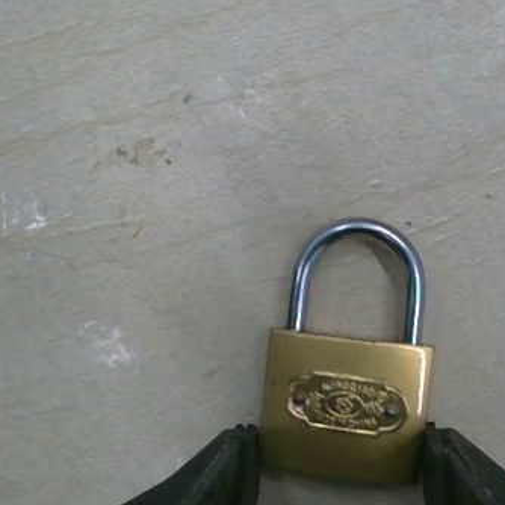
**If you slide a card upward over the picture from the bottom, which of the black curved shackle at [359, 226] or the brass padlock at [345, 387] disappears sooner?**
The brass padlock.

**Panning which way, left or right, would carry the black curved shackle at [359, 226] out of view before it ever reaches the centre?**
Left.

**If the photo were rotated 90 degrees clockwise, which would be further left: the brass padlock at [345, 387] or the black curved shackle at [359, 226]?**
The brass padlock.

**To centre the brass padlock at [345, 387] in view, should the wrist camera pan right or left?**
Right.

